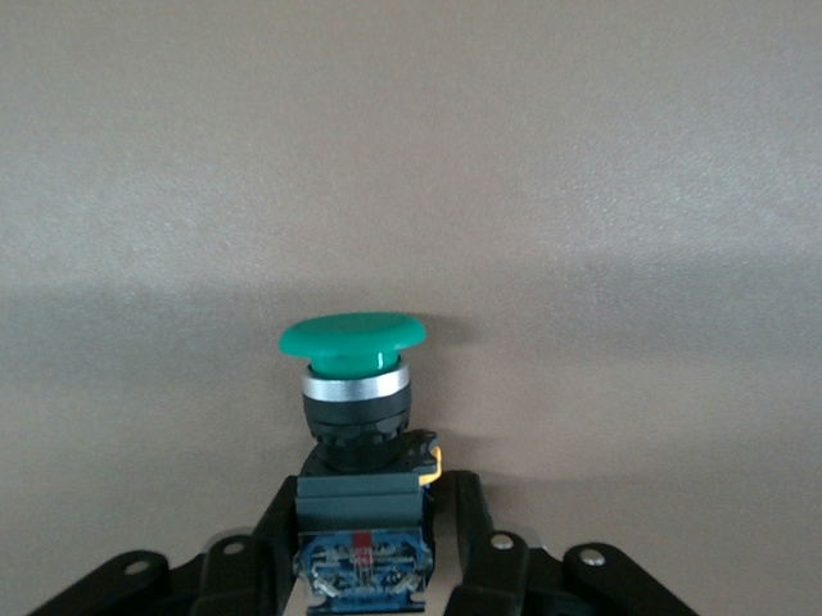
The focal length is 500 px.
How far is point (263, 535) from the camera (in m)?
0.124
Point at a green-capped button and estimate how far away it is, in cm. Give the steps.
Pixel: (355, 345)
Endpoints: (282, 351), (421, 340)
Span in the image = sqrt((421 - 282)^2 + (351 - 340)^2) = 139 px
True span: about 3.7 cm
Depth = focal length * true span / span in the image = 500 * 3.7 / 139 = 13.3 cm
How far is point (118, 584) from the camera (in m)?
0.100
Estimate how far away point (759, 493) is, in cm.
15.0
